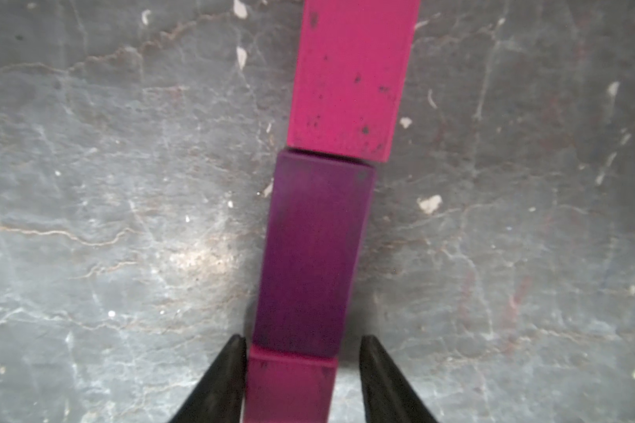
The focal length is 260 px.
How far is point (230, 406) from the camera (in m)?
0.075
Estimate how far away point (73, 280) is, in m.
0.096
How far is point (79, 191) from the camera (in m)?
0.089
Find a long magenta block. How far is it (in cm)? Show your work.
Location: (287, 380)
Opposite edges: (246, 387), (330, 401)
Size in the image = sqrt((330 - 246)**2 + (401 - 387)**2) = 85 px
Actual size ~ 2.8 cm
Depth = focal length * actual size / size in the image = 260 * 2.8 / 85 = 8.6 cm
